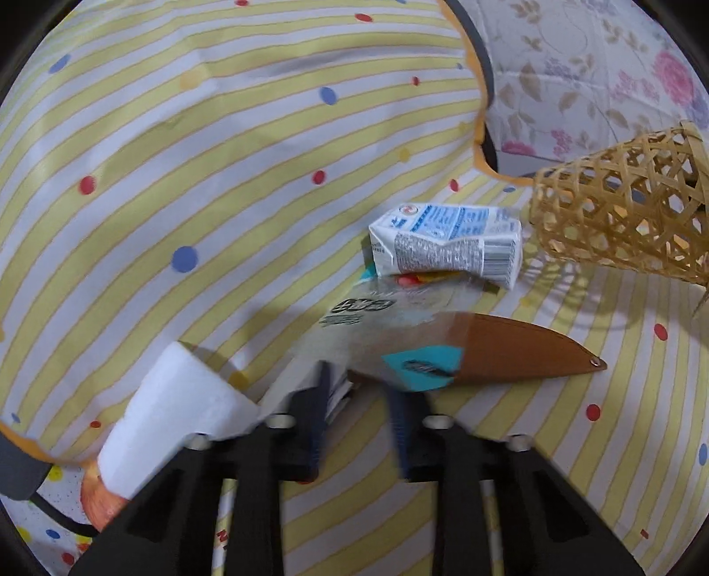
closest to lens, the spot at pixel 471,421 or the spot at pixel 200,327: the spot at pixel 471,421
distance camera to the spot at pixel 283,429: 74 mm
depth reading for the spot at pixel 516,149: 438 mm
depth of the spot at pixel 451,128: 228 mm
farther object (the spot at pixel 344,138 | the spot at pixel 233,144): the spot at pixel 344,138
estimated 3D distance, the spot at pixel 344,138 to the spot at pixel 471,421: 187 mm
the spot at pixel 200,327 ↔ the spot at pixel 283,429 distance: 103 mm
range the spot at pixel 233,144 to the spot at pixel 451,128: 218 mm
